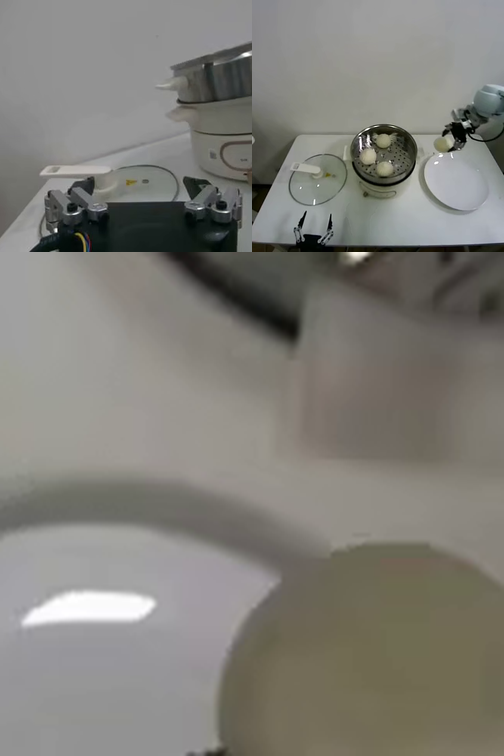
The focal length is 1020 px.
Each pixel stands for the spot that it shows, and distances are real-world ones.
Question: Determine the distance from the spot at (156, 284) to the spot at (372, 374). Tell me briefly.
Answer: Roughly 10.2 centimeters.

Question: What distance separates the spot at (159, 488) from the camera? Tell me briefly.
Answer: Around 43.5 centimeters.

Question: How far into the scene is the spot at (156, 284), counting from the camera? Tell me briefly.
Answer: That's 44.6 centimeters.

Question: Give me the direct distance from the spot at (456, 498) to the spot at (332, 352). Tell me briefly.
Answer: Approximately 8.8 centimeters.

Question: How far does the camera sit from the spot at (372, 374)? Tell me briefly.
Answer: The camera is 45.0 centimeters from the spot at (372, 374).

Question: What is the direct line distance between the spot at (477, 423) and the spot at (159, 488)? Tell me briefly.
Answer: 15.0 centimeters

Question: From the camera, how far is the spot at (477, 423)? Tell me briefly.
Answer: Roughly 46.4 centimeters.

